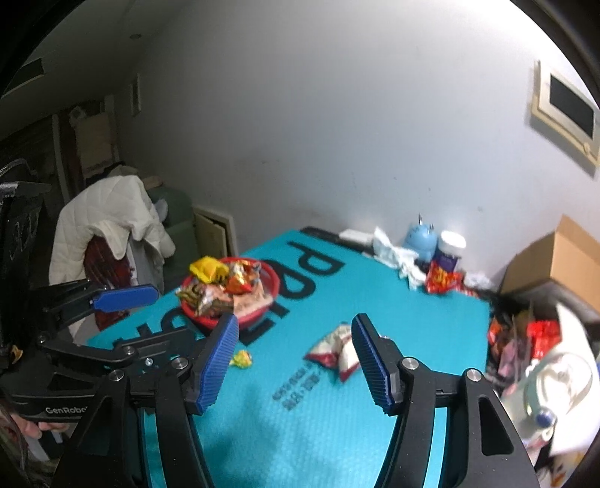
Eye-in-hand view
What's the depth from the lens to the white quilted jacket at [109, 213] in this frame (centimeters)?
Looks like 60.3 centimeters.
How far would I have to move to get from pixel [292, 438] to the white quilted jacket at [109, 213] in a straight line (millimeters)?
roughly 840 millimeters
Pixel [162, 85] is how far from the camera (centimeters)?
It's 99.1 centimeters away.
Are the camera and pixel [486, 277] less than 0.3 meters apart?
No.
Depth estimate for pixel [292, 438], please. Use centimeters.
Its depth is about 22.0 centimeters.
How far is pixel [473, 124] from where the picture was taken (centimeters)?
It's about 33.2 centimeters away.
